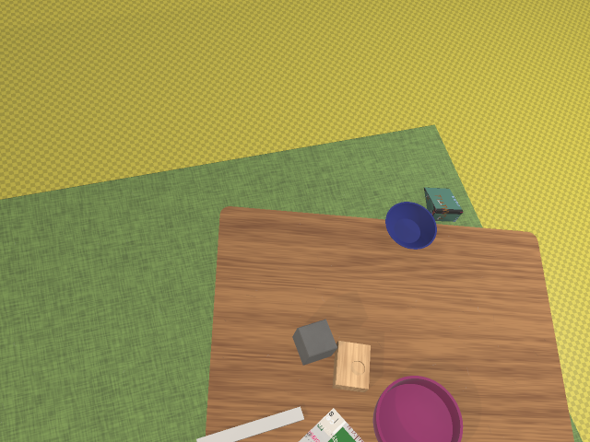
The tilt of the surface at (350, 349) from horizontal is 0 deg.
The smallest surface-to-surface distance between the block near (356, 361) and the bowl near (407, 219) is 17.6 cm.
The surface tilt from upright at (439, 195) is 61 deg.
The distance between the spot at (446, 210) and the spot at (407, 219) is 6.7 cm.
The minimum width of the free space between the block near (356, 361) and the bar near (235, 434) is 5.7 cm.
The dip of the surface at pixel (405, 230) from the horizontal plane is 0 deg.
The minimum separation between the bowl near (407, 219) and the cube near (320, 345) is 18.8 cm.
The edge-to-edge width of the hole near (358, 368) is 2.2 cm.
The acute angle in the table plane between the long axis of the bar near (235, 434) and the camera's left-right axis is 19 deg.
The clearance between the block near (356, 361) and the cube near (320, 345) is 0.5 cm.
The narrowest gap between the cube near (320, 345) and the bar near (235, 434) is 6.1 cm.
